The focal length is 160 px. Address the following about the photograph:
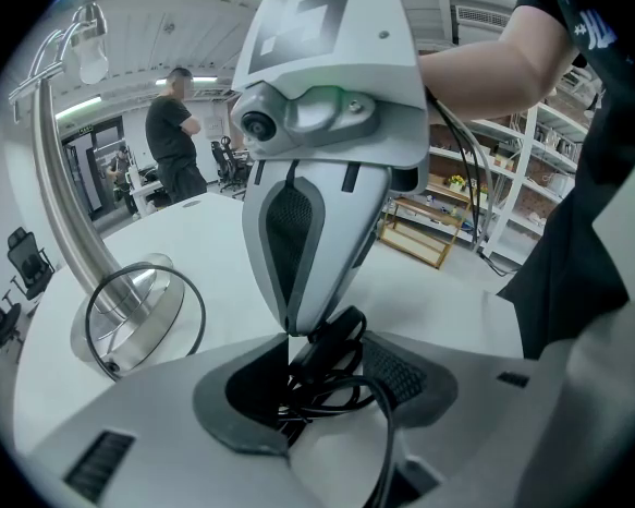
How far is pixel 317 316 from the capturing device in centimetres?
10.1

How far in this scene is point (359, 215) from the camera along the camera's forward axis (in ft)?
0.268

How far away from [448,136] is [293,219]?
2.572 metres

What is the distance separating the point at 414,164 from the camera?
0.214ft

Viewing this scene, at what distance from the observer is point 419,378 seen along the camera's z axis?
0.034 metres

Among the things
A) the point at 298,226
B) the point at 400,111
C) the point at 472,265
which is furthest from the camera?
the point at 472,265

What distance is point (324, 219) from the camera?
9.3 centimetres

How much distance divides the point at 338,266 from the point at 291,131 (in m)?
0.083

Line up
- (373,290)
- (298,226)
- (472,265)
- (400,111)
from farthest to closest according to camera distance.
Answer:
(472,265)
(373,290)
(298,226)
(400,111)

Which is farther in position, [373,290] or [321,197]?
[373,290]

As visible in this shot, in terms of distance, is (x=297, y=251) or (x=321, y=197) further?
(x=297, y=251)

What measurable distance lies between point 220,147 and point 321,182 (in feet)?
13.735

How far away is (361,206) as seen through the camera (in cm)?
8.1

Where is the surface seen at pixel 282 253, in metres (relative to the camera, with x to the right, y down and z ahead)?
(-0.024, 0.000, 0.113)

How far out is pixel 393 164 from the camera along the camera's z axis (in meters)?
0.069

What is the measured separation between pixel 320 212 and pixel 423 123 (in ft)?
0.238

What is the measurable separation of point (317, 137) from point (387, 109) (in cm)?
4.1

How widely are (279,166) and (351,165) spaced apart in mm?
52

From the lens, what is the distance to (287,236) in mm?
113

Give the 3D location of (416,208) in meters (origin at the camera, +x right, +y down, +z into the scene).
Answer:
(0.931, -0.429, 1.368)

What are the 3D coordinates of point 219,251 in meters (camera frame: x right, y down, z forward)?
(-0.141, -0.004, 0.217)

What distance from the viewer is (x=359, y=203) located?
8.1 cm

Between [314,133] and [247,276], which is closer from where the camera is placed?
[314,133]
